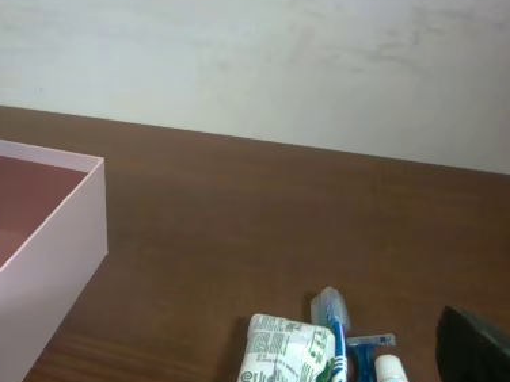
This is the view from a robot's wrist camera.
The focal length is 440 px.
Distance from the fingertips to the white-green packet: 177 millimeters.
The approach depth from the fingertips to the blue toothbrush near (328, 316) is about 173 millimeters.
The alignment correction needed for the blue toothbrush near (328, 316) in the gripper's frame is 97 millimeters to the right and 148 millimeters down.
